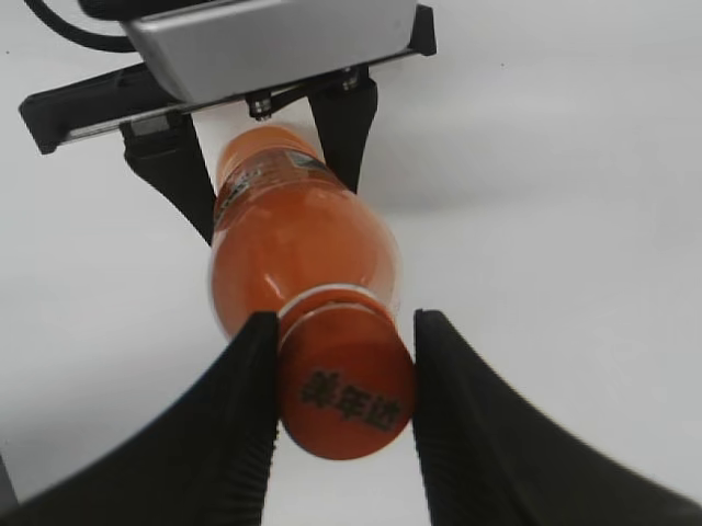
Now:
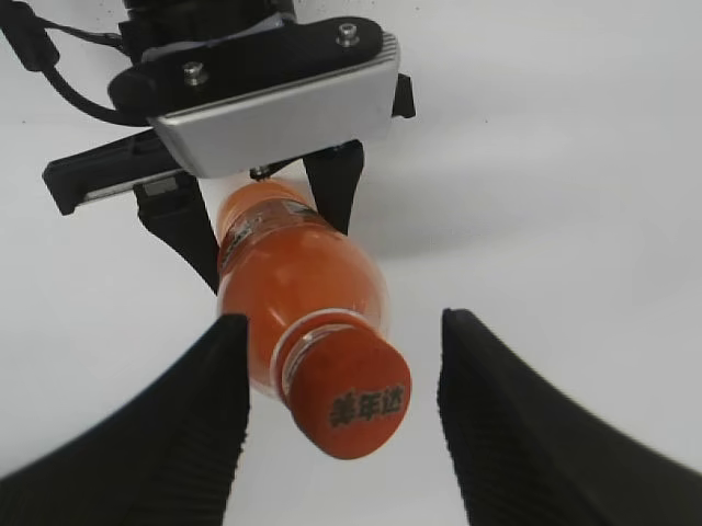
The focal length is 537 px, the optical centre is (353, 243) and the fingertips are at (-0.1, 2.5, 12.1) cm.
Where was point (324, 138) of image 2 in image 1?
[330, 60]
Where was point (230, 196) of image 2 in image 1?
[230, 143]
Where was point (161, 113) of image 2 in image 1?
[137, 16]
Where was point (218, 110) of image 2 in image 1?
[205, 14]
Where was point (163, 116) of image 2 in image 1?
[139, 20]
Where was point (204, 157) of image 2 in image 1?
[188, 74]
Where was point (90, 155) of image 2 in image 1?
[72, 88]
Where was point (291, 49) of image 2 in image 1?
out of view
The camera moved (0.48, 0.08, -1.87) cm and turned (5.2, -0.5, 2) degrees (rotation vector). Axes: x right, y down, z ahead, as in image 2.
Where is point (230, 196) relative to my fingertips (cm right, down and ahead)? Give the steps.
In image 1: (230, 143)
Lens distortion: small
With the camera's turn undone = (230, 143) rotated by (-5.2, 0.5, -2) degrees = (234, 197)
Disparity in x = 234 − 230 = 4 px, too small to triangulate
Estimated depth ≈ 31.3 cm
Right of the camera = (x − centre x) × depth ÷ focal length = (230 − 353) × 31.3 ÷ 537 = -7.2 cm
Down from the camera = (y − centre y) × depth ÷ focal length = (196 − 243) × 31.3 ÷ 537 = -2.7 cm
From the fingertips = (right, down, depth) − fingertips = (-7.2, -2.7, 31.3) − (-0.1, 2.5, 12.1) = (-7.1, -5.2, 19.2) cm
Would the fingertips close on that exact spot? no
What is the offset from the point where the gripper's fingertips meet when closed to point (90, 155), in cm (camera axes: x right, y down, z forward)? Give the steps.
In image 1: (72, 88)
Lens distortion: small
With the camera's turn undone = (72, 88) rotated by (-5.2, 0.5, -2) degrees = (79, 150)
Disparity in x = 79 − 90 = -11 px
Pixels from centre = 79 − 353 = -274 px
Depth = (focal length × move right − pixels from centre × move ahead) ÷ disparity = (537 × 0.48 − (-274) × (-1.87)) ÷ (-11) = (257.76 − 512.38) ÷ (-11) = -254.62 ÷ (-11) = 23.1 cm
Right of the camera = (x − centre x) × depth ÷ focal length = (90 − 353) × 23.1 ÷ 537 = -11.3 cm
Down from the camera = (y − centre y) × depth ÷ focal length = (155 − 243) × 23.1 ÷ 537 = -3.8 cm
From the fingertips = (right, down, depth) − fingertips = (-11.3, -3.8, 23.1) − (-0.1, 2.5, 12.1) = (-11.2, -6.3, 11.0) cm
Would the fingertips close on that exact spot? no
